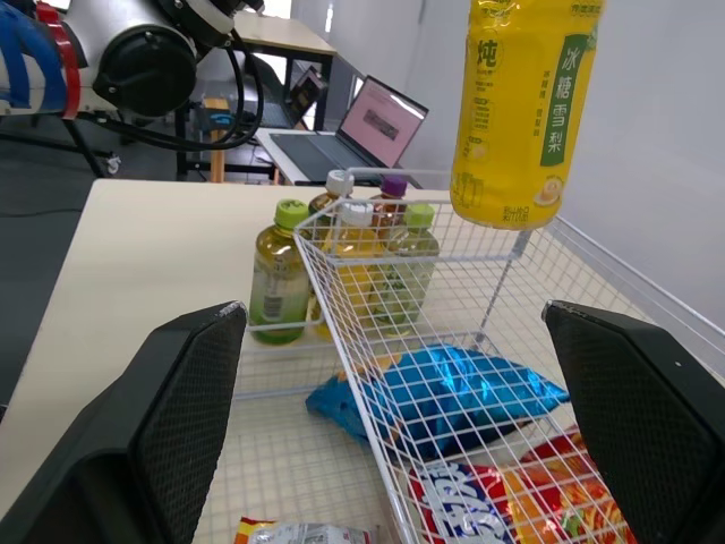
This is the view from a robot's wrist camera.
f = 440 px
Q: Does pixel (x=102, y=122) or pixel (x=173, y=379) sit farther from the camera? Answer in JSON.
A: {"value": "pixel (x=102, y=122)"}
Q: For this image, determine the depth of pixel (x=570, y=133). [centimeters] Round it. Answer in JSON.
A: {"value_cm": 21}
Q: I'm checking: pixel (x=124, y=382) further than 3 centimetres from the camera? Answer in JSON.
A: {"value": true}
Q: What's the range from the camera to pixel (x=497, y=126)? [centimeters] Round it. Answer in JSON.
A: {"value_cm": 21}
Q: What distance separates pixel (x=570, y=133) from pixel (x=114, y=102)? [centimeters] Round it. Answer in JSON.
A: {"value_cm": 27}
